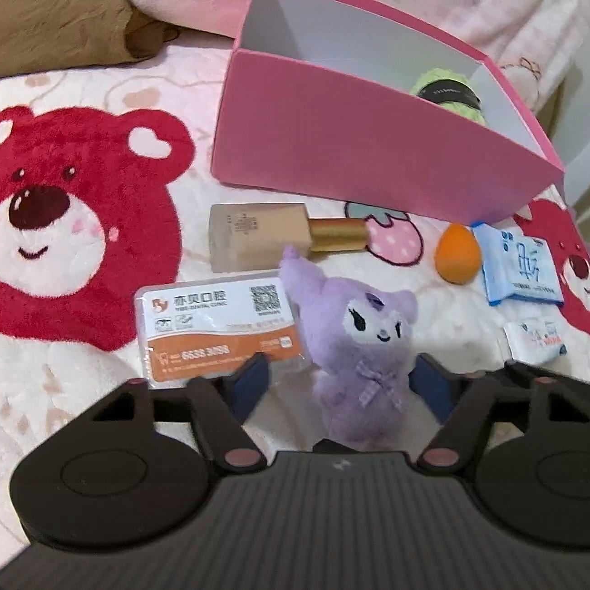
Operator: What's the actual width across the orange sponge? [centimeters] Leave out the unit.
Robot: 4.2
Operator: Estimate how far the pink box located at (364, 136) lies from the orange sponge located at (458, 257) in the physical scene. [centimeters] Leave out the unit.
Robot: 11.9
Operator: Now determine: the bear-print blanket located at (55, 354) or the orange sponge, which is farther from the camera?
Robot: orange sponge
